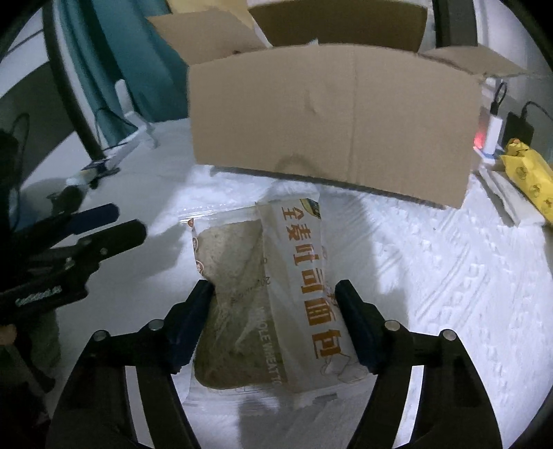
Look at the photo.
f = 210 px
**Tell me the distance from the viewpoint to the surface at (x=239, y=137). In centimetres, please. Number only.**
18.1

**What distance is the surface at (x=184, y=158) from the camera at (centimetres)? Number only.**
29.4

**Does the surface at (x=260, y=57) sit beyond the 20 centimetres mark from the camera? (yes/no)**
No

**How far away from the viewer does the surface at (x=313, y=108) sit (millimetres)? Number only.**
144

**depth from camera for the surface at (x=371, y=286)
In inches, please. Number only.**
5.1

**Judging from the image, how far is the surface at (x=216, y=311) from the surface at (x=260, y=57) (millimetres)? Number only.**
183

